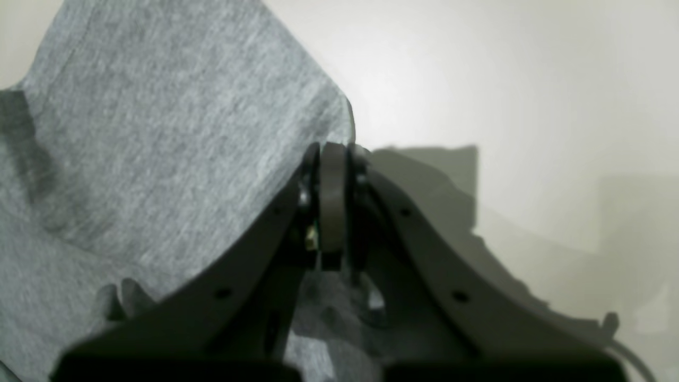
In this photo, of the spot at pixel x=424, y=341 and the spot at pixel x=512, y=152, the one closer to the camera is the spot at pixel x=424, y=341.
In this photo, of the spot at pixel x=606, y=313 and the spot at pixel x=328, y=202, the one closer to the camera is the spot at pixel x=328, y=202.
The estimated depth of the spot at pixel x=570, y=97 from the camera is 10.4 centimeters.
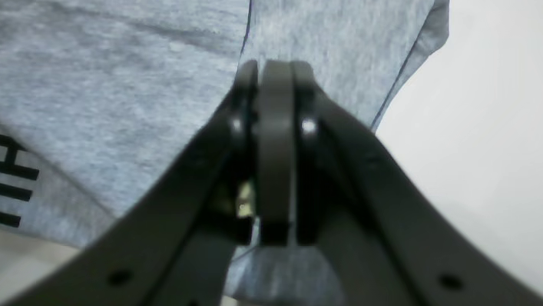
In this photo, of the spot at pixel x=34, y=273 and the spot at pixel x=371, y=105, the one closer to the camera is the spot at pixel x=371, y=105.
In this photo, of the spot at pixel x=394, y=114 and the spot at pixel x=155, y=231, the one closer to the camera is the spot at pixel x=155, y=231.
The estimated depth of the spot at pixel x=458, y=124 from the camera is 21.3 centimeters.
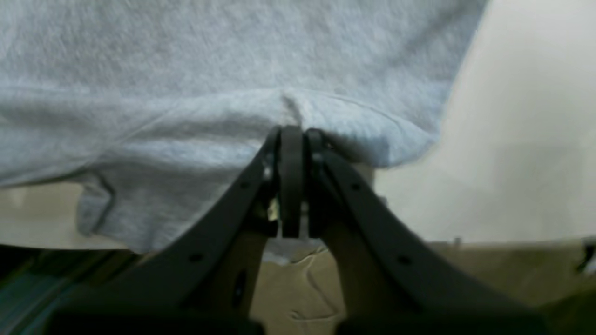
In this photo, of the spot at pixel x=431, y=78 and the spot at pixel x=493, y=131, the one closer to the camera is the spot at pixel x=431, y=78.
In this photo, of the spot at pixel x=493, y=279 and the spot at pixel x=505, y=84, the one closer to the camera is the spot at pixel x=505, y=84.
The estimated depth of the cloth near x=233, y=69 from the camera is 13.6 centimeters.
